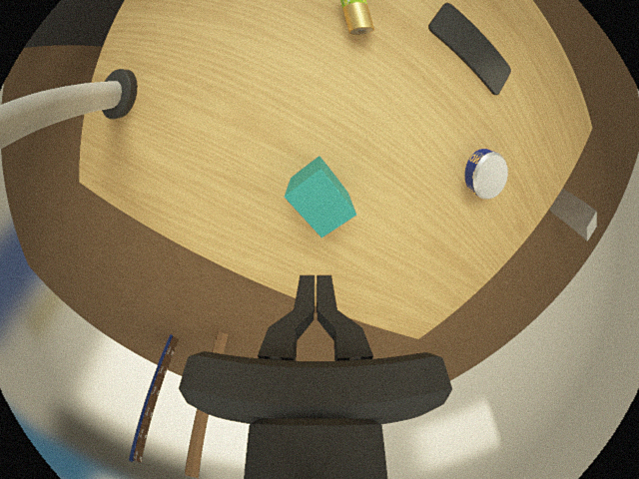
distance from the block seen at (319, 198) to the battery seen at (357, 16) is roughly 9.5 inches
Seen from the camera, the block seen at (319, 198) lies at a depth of 9.8 inches.
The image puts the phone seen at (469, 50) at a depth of 7.3 inches.
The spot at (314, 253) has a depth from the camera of 15.4 inches.
